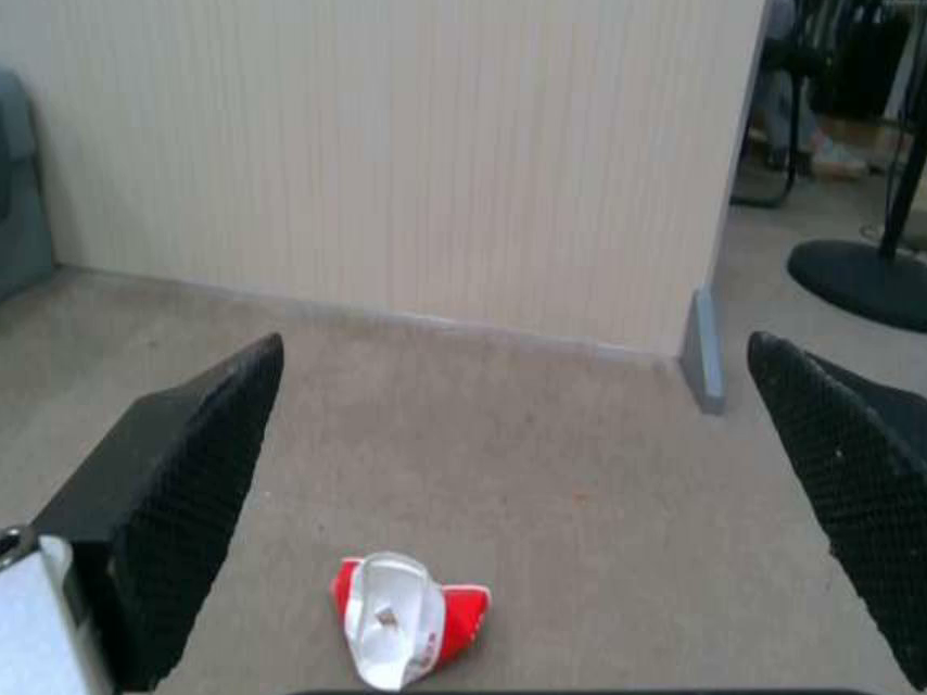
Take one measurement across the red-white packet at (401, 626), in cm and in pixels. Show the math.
True size: about 13.6 cm
Endpoints: (334, 599), (465, 652)
Size in the image = sqrt((465 - 334)^2 + (652 - 599)^2) = 141 px
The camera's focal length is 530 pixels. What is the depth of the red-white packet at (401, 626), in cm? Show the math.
Depth = focal length * true size / size in the image = 530 * 13.6 / 141 = 51.1 cm
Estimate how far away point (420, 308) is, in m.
1.038
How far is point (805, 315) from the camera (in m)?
1.236
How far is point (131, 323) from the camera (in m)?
0.954
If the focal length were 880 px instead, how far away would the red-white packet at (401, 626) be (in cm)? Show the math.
Depth = focal length * true size / size in the image = 880 * 13.6 / 141 = 84.9 cm
